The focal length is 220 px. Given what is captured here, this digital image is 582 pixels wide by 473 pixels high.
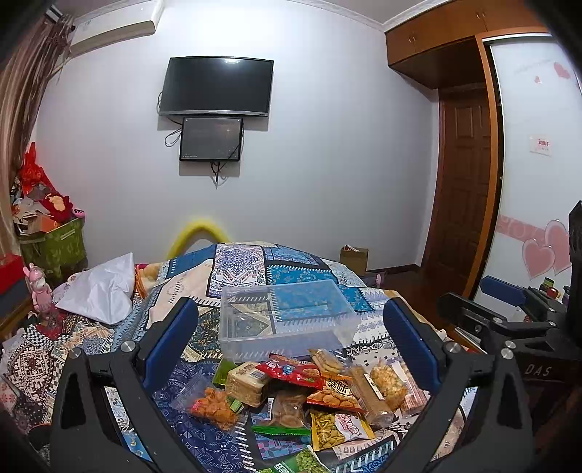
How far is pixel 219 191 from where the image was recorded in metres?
1.419

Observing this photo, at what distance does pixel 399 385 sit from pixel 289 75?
1.735 m

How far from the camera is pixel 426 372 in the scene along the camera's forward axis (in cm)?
6.2

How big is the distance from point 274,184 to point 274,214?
0.212 metres

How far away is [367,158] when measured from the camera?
5.499 feet

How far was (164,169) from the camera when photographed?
1.259 m

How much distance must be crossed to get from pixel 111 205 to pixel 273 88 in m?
1.401

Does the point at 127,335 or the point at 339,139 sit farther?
the point at 339,139

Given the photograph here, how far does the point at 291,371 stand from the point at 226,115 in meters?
1.421

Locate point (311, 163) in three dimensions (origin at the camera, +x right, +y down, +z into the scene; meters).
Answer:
(0.140, -0.514, 1.554)

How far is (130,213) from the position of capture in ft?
4.103

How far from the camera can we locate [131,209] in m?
1.247

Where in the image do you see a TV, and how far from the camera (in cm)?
[216,86], 113.5 cm

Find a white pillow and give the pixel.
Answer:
[98,291]

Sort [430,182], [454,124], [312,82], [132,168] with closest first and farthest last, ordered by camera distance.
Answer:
[132,168] → [312,82] → [454,124] → [430,182]

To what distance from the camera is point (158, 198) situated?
1.297 metres

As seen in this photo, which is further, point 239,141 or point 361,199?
point 361,199

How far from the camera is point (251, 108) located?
1256 mm

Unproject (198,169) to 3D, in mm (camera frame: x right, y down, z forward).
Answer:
(-613, -431, 1332)

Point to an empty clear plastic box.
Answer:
(284, 317)
